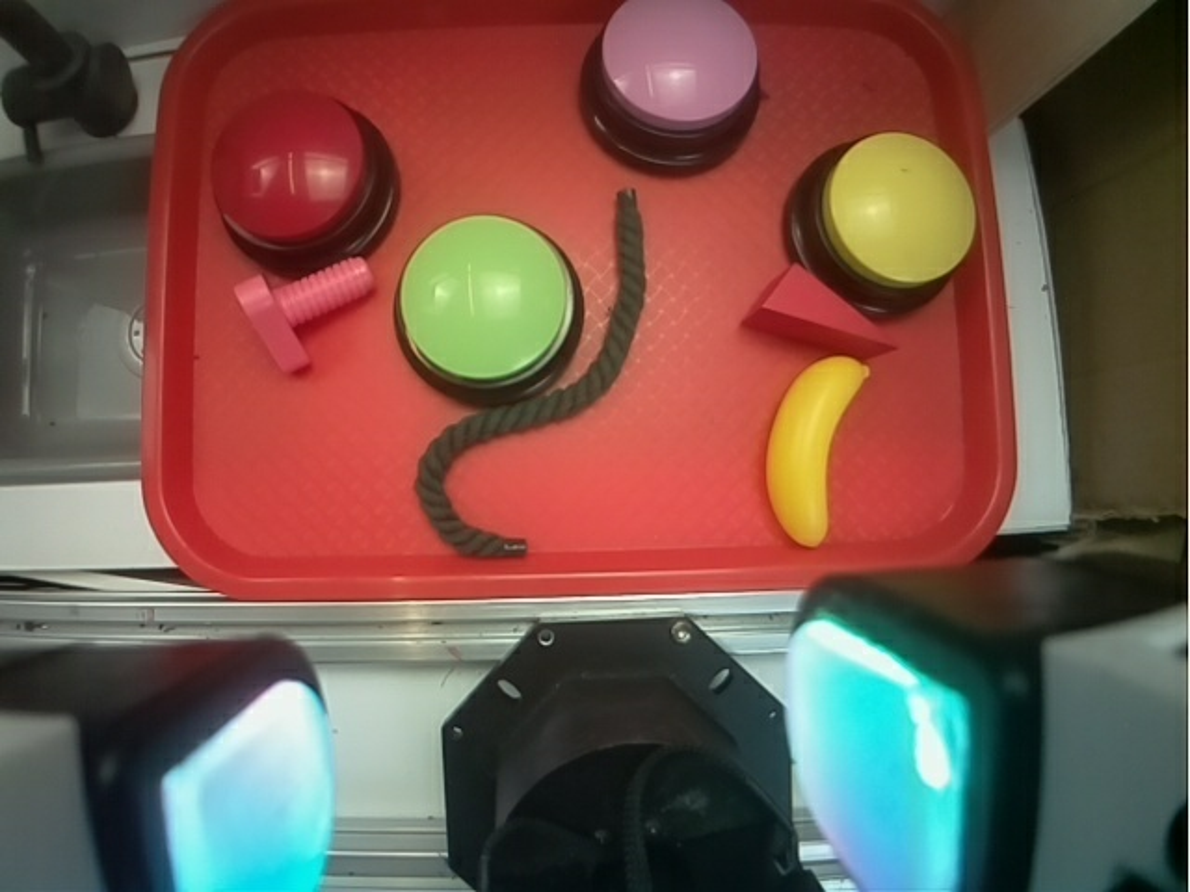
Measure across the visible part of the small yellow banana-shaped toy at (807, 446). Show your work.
True size ~ 8.2 cm
Edges: (785, 532), (831, 358)
Size in pixels = sqrt((831 - 785)**2 + (532 - 358)**2) = 180 px
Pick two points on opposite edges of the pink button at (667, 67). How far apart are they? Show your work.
True size ~ 7.0 cm
Edges: (601, 67), (757, 67)
Size in pixels = 757 - 601 = 156 px
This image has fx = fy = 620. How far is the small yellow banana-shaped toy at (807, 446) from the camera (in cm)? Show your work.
Depth = focal length * true size / size in pixels = 620 * 8.2 / 180 = 28.2 cm
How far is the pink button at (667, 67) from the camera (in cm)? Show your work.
Depth = focal length * true size / size in pixels = 620 * 7.0 / 156 = 27.8 cm
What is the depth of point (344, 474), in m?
0.285
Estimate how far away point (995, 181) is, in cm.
30.0
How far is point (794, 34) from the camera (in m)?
0.300
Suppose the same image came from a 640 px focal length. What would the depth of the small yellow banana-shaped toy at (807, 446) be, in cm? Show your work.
Depth = focal length * true size / size in pixels = 640 * 8.2 / 180 = 29.2 cm
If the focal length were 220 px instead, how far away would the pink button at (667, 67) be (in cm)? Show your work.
Depth = focal length * true size / size in pixels = 220 * 7.0 / 156 = 9.9 cm
